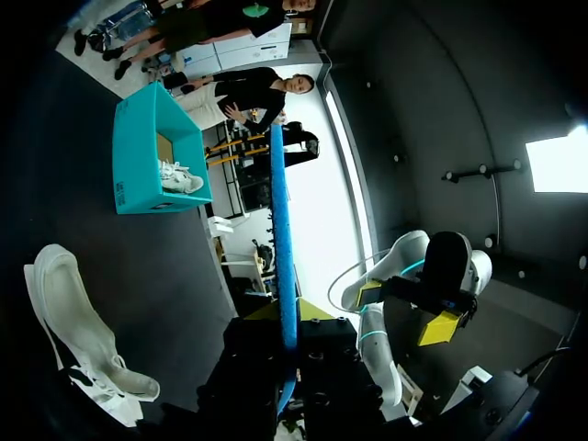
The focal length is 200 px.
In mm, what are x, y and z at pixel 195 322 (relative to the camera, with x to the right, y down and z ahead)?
(-318, 322, 522)

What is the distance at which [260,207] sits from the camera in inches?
107.60

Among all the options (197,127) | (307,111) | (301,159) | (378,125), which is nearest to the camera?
(197,127)

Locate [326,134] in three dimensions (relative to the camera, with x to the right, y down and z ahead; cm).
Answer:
(62.6, -164.7, 322.9)

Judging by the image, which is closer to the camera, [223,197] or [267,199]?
[267,199]

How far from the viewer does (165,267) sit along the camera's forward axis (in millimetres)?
462

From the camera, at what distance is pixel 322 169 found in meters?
3.234

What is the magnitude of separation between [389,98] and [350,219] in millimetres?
2280

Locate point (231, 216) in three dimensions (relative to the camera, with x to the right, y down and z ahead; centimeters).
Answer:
(-97.2, -13.8, 298.6)

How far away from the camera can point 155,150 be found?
295 millimetres

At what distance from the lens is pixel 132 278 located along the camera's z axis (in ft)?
1.009

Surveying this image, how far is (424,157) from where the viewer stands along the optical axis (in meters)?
2.190

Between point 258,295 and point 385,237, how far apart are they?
7.498 ft

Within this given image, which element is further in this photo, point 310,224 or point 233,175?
point 310,224

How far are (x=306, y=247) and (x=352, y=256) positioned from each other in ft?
2.919

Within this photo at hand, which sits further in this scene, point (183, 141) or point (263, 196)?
point (263, 196)

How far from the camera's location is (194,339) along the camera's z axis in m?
0.473

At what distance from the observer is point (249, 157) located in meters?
2.574

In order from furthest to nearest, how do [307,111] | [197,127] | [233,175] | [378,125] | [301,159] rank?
[307,111], [378,125], [233,175], [301,159], [197,127]

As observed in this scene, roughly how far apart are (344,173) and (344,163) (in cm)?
18.2

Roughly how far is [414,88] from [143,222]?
3.165 metres

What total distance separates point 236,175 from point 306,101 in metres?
2.034

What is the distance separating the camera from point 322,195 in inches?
127.83
